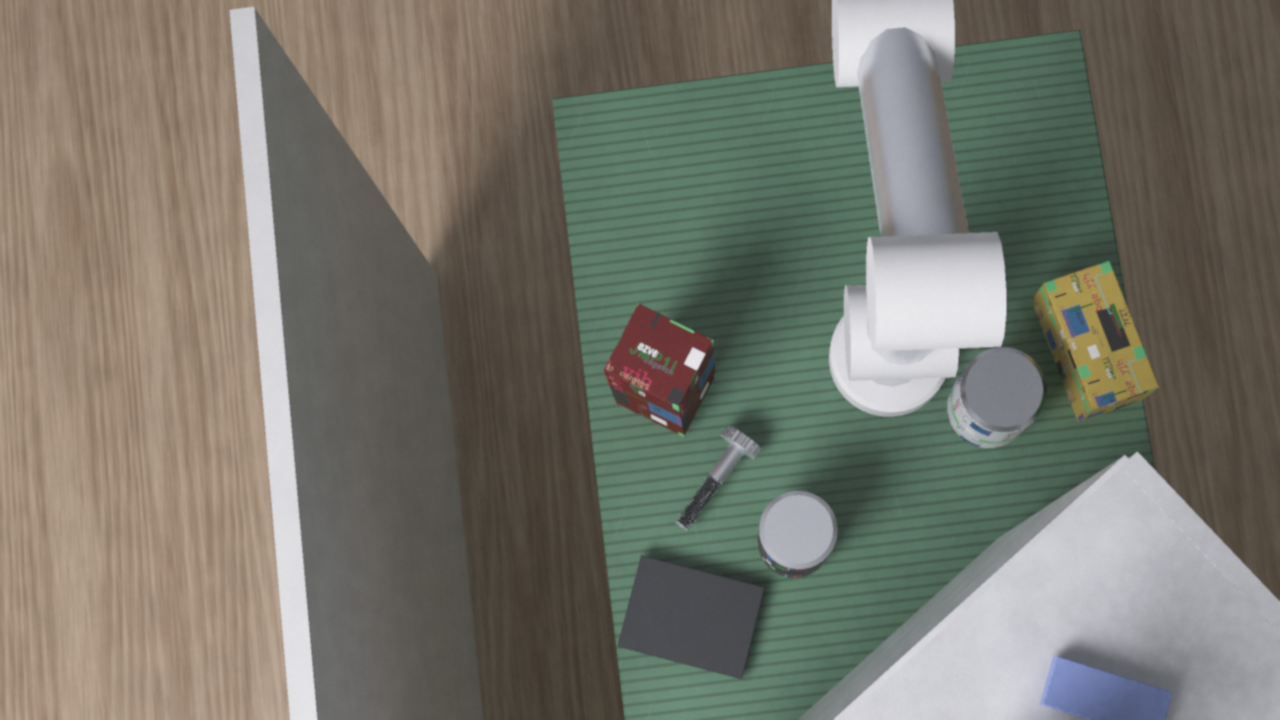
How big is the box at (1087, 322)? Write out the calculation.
Actual span ~ 12.4 cm
Endpoints: (1069, 275), (1119, 407)
Apparent span = sqrt((1119 - 1069)**2 + (407 - 275)**2) = 141 px
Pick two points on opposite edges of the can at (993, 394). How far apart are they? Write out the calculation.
Actual span ~ 7.1 cm
Endpoints: (966, 368), (1026, 427)
Apparent span = sqrt((1026 - 966)**2 + (427 - 368)**2) = 84 px
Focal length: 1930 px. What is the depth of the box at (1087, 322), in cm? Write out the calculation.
Distance = focal length * actual span / apparent span = 1930 * 12.4 / 141 = 169.7 cm
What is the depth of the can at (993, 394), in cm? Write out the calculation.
Distance = focal length * actual span / apparent span = 1930 * 7.1 / 84 = 163.1 cm
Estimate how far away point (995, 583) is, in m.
1.165
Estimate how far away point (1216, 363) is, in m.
2.442
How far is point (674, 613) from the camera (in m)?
1.723
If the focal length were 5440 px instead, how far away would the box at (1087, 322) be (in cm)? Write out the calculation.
Distance = focal length * actual span / apparent span = 5440 * 12.4 / 141 = 478.4 cm
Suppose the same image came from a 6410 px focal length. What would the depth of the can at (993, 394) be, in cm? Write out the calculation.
Distance = focal length * actual span / apparent span = 6410 * 7.1 / 84 = 541.8 cm
